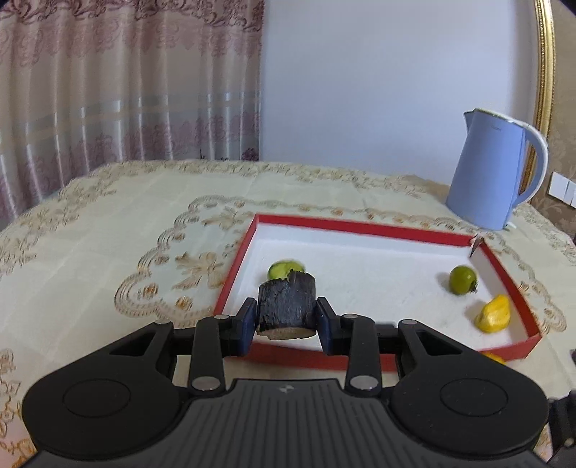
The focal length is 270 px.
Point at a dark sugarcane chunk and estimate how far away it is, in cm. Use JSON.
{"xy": [287, 301], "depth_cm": 13.1}
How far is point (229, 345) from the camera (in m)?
0.092
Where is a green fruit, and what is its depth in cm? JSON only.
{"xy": [463, 277], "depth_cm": 25.1}
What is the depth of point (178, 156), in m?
0.947
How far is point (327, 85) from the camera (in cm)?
106.1
